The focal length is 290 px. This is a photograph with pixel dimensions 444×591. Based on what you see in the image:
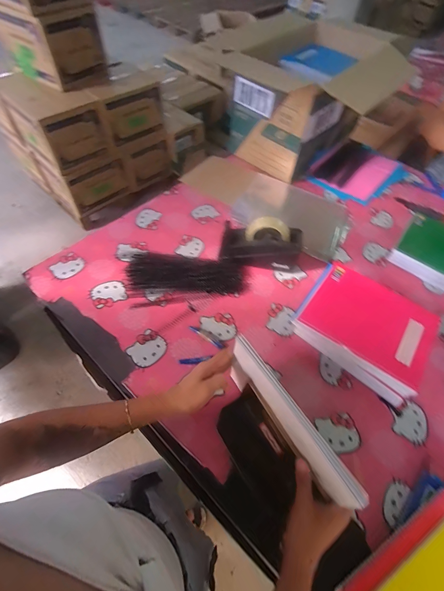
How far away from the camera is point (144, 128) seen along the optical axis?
1.899 m

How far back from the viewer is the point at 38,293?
0.711 meters

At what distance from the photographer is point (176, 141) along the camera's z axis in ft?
6.849

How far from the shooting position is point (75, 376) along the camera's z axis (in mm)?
1599

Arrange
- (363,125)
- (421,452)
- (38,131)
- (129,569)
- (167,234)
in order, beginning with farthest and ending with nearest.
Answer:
1. (363,125)
2. (38,131)
3. (167,234)
4. (421,452)
5. (129,569)

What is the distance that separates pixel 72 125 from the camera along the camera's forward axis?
1606 millimetres

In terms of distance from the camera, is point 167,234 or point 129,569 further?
point 167,234

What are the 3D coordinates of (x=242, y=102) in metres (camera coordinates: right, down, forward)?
(0.064, -0.616, 0.932)

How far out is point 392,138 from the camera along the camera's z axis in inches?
83.41

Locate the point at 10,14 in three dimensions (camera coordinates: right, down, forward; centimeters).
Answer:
(-107.4, -142.9, 148.5)

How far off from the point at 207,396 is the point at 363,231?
73.5cm

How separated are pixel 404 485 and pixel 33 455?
0.608 metres

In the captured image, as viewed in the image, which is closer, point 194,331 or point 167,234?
point 194,331

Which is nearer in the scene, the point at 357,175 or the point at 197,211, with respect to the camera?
the point at 197,211

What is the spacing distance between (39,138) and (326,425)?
1.868m

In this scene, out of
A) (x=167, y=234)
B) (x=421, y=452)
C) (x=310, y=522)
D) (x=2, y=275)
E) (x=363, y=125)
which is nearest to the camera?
(x=310, y=522)

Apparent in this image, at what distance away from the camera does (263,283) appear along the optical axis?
75.9 cm

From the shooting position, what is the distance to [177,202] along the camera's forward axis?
92.4 centimetres

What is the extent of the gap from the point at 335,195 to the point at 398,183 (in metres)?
0.261

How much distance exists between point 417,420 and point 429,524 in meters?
0.174

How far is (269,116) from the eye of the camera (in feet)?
2.953

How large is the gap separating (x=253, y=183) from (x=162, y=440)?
0.829m

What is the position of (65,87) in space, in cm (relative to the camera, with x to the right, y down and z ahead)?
(-92.3, -123.3, 173.0)
